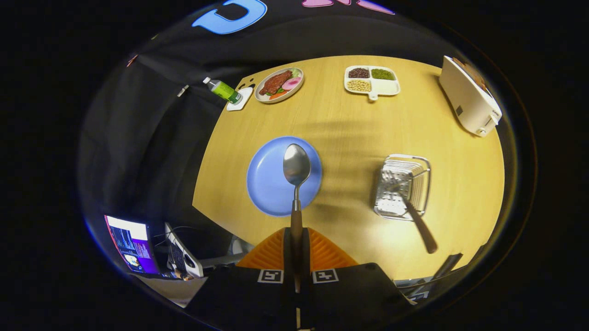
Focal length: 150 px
camera depth of the fork near <414, 216>	14.1 cm.
depth to the blue plate near <267, 184>	36.7 cm.
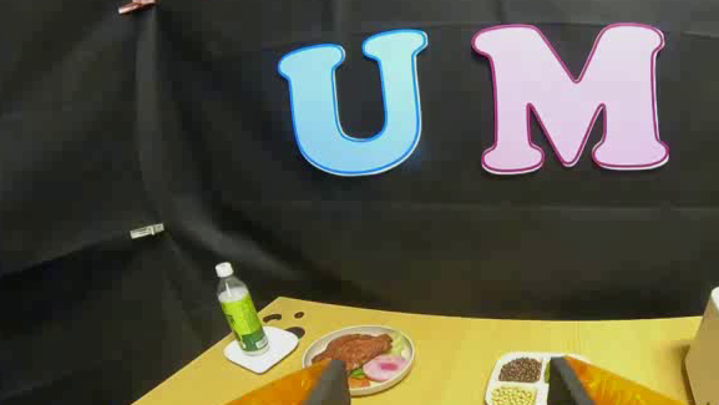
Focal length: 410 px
camera depth of point <165, 289>	109.1 cm.
depth to point <715, 56>	49.4 cm.
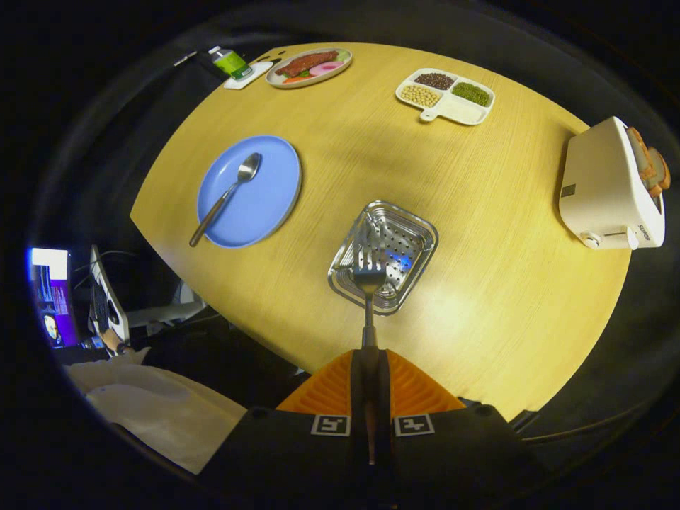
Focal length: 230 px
camera depth of the perforated metal cutlery holder near <402, 244>	27.0 cm.
depth to the spoon near <229, 195>	34.4 cm.
